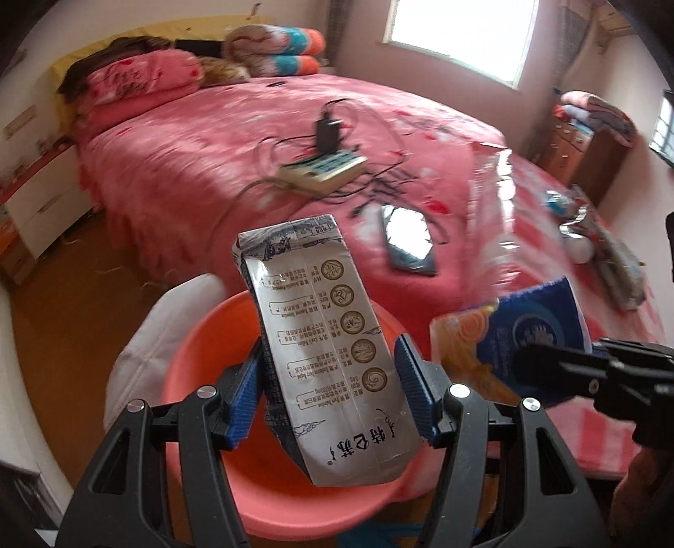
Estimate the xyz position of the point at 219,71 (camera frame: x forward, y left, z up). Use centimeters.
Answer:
(104.5, 65.9, 118.5)

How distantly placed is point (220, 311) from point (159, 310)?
9.7 cm

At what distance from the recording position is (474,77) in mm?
1672

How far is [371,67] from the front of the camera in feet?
6.881

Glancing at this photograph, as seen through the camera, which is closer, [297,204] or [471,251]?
[471,251]

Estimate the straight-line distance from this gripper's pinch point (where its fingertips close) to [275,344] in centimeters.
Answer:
3.6

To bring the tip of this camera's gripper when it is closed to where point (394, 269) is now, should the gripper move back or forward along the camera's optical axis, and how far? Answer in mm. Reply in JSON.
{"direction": "forward", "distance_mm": 170}

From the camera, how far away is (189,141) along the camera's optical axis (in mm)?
528

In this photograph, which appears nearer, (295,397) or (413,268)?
(295,397)

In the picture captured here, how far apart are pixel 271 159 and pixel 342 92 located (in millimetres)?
858

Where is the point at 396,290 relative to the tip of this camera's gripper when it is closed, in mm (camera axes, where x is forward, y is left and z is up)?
(156, -72, 18)

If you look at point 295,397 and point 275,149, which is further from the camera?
point 275,149

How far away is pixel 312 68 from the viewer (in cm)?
150.0

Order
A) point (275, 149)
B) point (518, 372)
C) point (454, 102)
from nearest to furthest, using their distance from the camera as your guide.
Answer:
1. point (518, 372)
2. point (275, 149)
3. point (454, 102)

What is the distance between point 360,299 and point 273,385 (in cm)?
5.6

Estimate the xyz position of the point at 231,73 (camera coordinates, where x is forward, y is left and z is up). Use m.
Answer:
(1.073, 0.588, 1.168)

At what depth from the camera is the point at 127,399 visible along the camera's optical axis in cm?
17.1

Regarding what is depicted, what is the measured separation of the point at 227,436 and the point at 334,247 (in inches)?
3.88

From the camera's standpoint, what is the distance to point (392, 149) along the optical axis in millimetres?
573

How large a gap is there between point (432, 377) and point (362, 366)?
32 millimetres

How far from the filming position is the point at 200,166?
434 mm

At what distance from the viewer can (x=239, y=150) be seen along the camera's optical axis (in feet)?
1.627

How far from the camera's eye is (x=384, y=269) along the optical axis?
0.298m

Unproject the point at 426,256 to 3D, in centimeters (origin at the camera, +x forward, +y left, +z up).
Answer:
(32.1, -12.1, 2.4)

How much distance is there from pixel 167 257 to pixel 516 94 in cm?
291.2

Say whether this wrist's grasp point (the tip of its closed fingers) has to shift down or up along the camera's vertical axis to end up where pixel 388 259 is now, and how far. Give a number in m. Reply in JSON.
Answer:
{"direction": "up", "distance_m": 0.054}

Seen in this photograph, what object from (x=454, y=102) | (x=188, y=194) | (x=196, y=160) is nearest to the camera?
(x=188, y=194)
